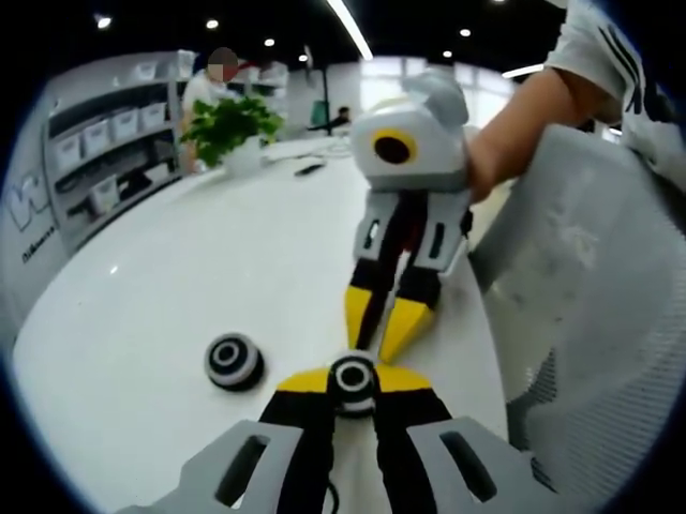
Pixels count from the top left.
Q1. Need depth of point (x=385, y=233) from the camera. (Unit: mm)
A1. 167 mm

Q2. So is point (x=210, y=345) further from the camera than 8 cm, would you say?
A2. yes

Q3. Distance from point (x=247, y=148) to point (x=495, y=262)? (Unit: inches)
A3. 29.5 in

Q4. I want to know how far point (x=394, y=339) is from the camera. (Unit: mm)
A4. 131 mm

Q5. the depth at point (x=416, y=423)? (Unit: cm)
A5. 6.1 cm

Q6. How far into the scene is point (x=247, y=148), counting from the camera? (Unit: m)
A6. 0.628 m

